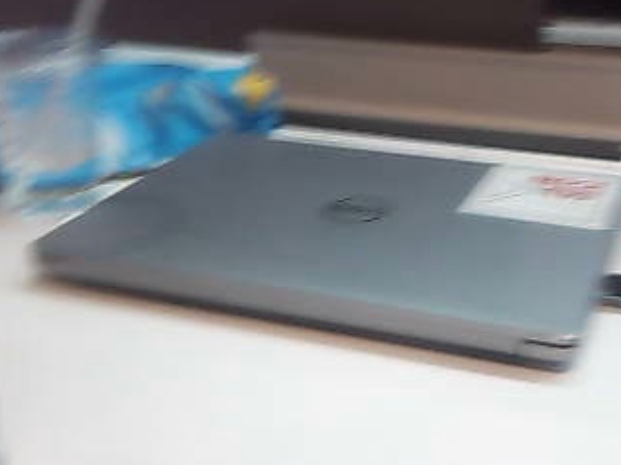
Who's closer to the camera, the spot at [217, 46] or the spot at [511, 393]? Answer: the spot at [511, 393]
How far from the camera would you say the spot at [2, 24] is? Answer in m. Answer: 1.064 m
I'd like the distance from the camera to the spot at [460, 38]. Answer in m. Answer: 0.831 m
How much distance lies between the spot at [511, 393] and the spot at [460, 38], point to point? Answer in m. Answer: 0.490 m
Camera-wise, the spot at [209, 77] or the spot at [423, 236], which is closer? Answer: the spot at [423, 236]
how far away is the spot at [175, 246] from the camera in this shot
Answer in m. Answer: 0.536 m
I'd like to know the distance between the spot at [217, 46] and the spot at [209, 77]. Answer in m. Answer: 0.213 m
